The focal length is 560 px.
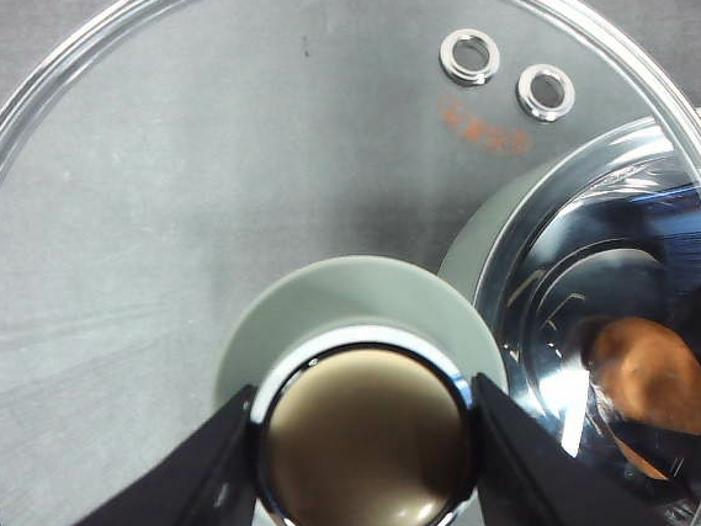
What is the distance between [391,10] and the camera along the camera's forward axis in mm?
412

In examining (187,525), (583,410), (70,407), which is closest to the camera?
(187,525)

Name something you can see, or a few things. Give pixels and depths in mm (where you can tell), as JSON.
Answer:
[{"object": "potato", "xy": [654, 378], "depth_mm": 313}, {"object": "glass steamer lid", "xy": [211, 150]}]

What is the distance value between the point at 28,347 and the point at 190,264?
12.5cm

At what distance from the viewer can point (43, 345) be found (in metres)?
0.400

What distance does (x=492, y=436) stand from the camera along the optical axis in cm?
9.5

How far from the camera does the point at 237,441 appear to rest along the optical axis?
9.7cm

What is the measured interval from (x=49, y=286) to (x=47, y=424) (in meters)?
0.096

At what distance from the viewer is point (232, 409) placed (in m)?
0.107

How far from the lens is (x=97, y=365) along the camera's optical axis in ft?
1.307

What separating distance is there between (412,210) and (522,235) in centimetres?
14.5

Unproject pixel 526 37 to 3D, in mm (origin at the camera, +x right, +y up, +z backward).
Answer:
(129, 166, -408)

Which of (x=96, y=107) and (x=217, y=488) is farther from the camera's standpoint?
(x=96, y=107)

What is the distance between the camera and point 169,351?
0.398 meters

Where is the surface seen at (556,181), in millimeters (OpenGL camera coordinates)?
(94, 37, -253)

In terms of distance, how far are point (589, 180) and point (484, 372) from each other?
0.171m

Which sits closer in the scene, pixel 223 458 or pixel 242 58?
pixel 223 458

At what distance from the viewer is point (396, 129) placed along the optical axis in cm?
40.5
